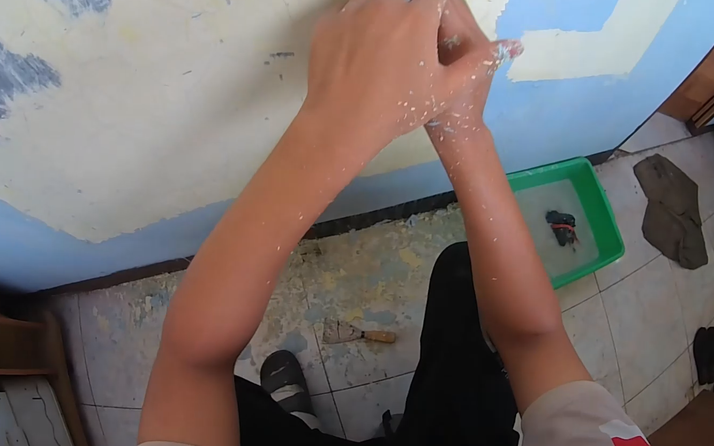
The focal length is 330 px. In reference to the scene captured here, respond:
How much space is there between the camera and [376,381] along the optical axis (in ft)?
2.415

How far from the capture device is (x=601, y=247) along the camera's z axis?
0.777m

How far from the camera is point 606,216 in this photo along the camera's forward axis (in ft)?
2.462

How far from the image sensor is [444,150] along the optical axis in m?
0.277

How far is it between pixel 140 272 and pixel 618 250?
1349 mm

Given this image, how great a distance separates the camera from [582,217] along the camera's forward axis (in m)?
0.822

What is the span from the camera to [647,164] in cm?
92.0

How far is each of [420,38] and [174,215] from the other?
1.737ft

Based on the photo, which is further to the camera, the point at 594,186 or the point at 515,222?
the point at 594,186

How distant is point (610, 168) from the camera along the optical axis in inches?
36.81

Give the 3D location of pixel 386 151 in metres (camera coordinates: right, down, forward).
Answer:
(0.049, -0.120, 0.539)

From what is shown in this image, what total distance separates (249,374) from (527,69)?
874mm

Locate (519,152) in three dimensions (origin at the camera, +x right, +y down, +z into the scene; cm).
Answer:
(35.3, -15.1, 64.3)

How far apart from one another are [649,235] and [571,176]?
1.406 ft

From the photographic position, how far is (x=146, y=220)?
53.1 cm

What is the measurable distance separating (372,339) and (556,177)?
72.4cm

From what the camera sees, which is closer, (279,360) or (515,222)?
(515,222)

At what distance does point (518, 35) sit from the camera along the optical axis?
1.017ft

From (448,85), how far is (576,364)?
0.288 meters

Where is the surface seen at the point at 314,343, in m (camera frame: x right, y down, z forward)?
(-0.106, 0.296, 0.772)
